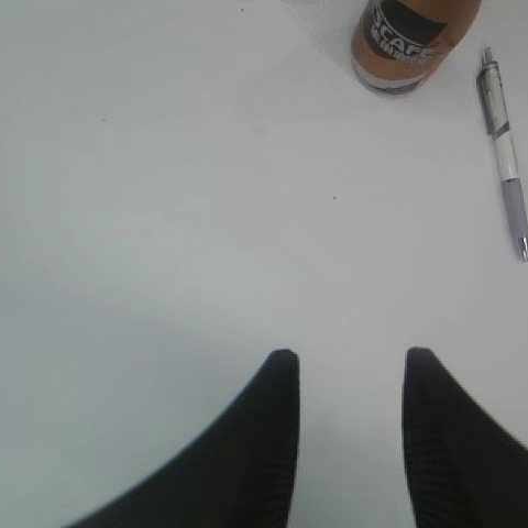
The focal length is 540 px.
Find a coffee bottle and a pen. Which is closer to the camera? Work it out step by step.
Coffee bottle: pixel (404, 37), depth ≈ 29.8 cm
Pen: pixel (490, 85), depth ≈ 37.4 cm
Compare the depths: 29.8 < 37.4
Closer to the camera: coffee bottle
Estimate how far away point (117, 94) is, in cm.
32.8
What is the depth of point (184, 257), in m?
0.321
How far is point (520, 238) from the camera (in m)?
0.362
